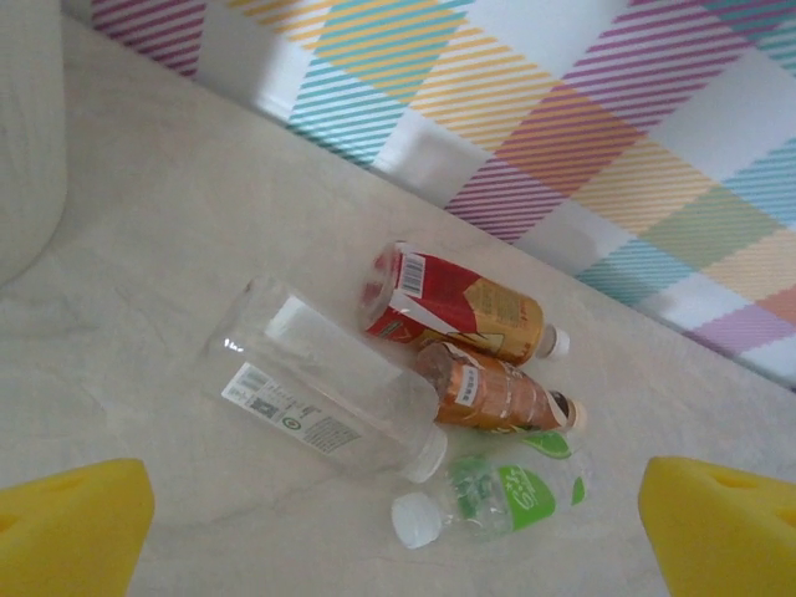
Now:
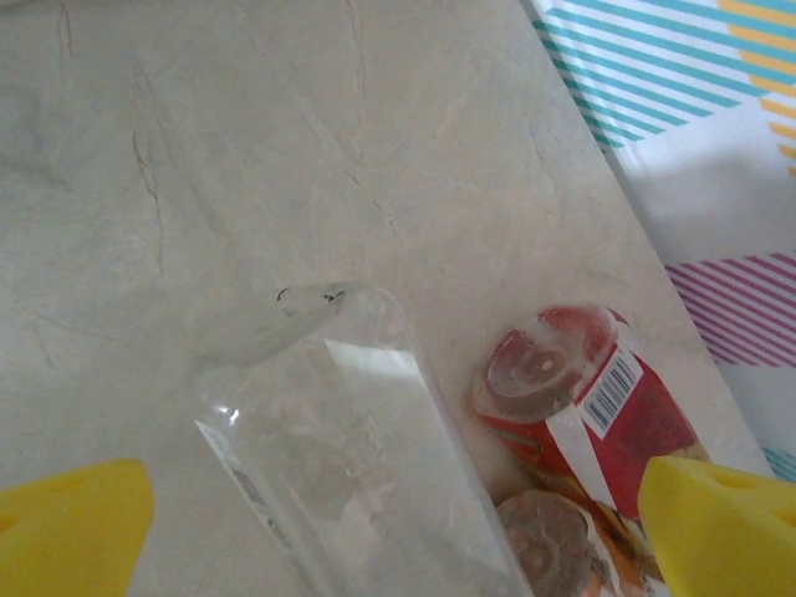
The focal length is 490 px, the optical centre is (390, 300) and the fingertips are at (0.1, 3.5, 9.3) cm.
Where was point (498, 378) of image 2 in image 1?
[367, 308]
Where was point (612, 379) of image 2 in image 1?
[409, 269]
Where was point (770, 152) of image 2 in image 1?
[434, 125]
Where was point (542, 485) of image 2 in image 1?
[423, 347]
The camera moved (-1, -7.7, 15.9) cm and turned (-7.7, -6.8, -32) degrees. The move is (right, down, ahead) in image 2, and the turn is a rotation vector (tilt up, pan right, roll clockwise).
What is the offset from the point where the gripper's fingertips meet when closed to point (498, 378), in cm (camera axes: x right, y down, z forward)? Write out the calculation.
In image 1: (367, 308)
Lens distortion: small
Without the rotation = (367, 308) rotated by (7.7, 6.8, 32) degrees = (440, 248)
Shift in y = 248 − 378 = -130 px
Pixels from centre = 248 − 300 = -52 px
Depth = (focal length × move down − pixels from centre × move ahead) ÷ shift = (490 × (-7.7) − (-52) × 15.9) ÷ (-130) = (-3773 − (-826.8)) ÷ (-130) = -2946.2 ÷ (-130) = 22.7 cm
Right of the camera = (x − centre x) × depth ÷ focal length = (498 − 390) × 22.7 ÷ 490 = 5.0 cm
Down from the camera = (y − centre y) × depth ÷ focal length = (378 − 300) × 22.7 ÷ 490 = 3.6 cm
Offset = (right, down, depth) − fingertips = (5.0, 3.6, 22.7) − (0.1, 3.5, 9.3) = (4.9, 0.1, 13.4) cm
Between the fingers? no
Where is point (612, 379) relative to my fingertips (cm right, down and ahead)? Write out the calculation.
In image 1: (409, 269)
Lens distortion: small
Without the rotation = (409, 269) rotated by (7.7, 6.8, 32) degrees = (498, 236)
Shift in y = 236 − 379 = -143 px
Pixels from centre = 236 − 300 = -64 px
Depth = (focal length × move down − pixels from centre × move ahead) ÷ shift = (490 × (-7.7) − (-64) × 15.9) ÷ (-143) = (-3773 − (-1017.6)) ÷ (-143) = -2755.4 ÷ (-143) = 19.3 cm
Right of the camera = (x − centre x) × depth ÷ focal length = (612 − 390) × 19.3 ÷ 490 = 8.7 cm
Down from the camera = (y − centre y) × depth ÷ focal length = (379 − 300) × 19.3 ÷ 490 = 3.1 cm
Offset = (right, down, depth) − fingertips = (8.7, 3.1, 19.3) − (0.1, 3.5, 9.3) = (8.6, -0.4, 10.0) cm
Between the fingers? no
